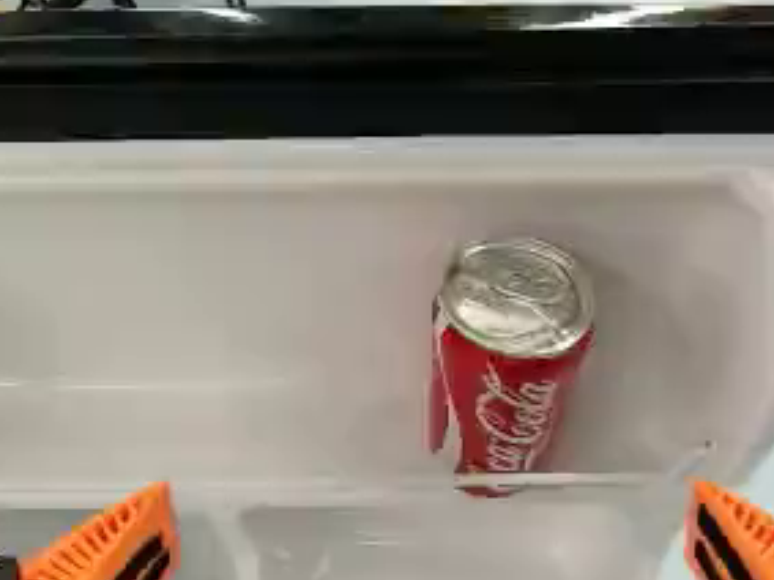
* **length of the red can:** 8.9 cm.
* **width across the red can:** 5.0 cm.
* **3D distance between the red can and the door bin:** 21.6 cm.
